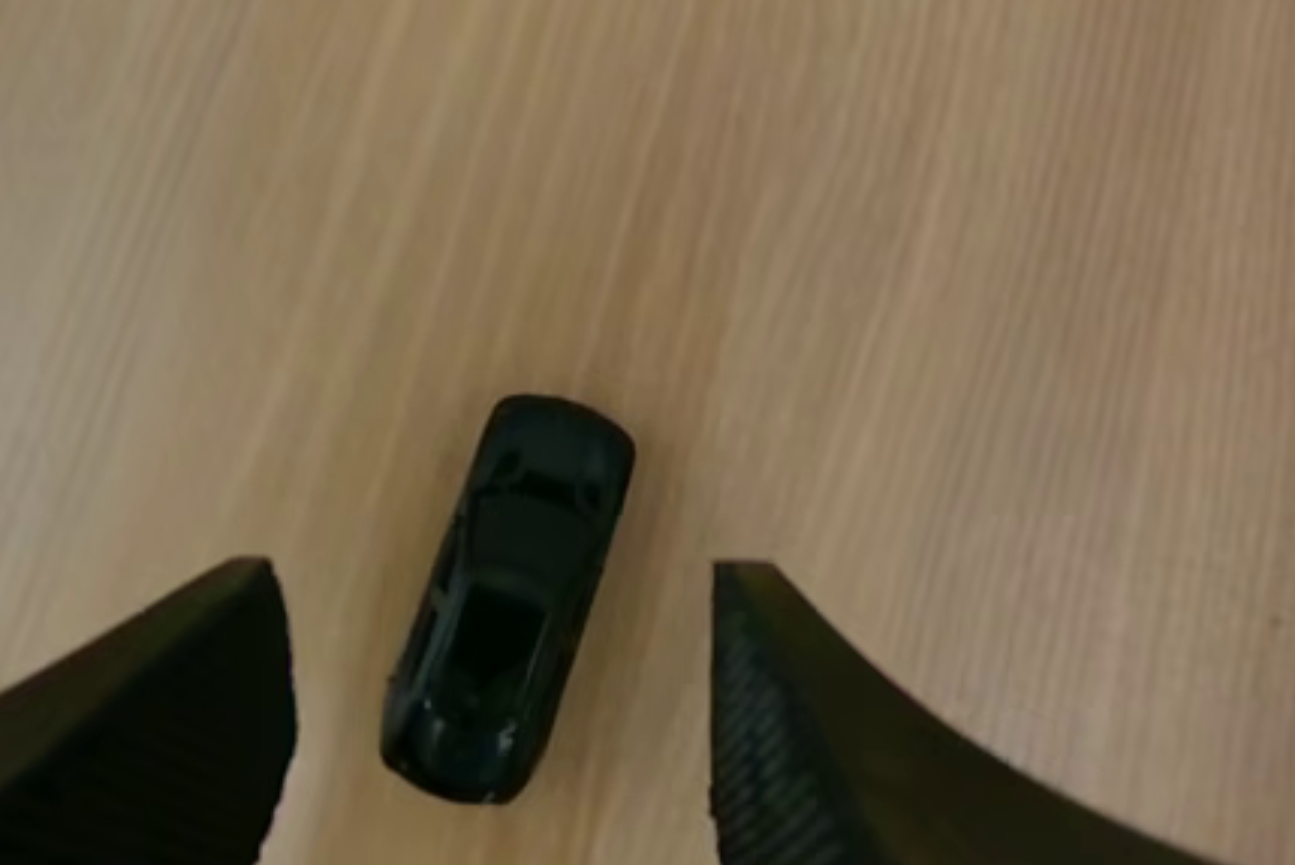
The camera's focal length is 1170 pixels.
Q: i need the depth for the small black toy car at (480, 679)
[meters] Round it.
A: 0.18
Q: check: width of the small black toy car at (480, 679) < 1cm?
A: no
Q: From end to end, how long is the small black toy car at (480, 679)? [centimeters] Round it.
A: 7
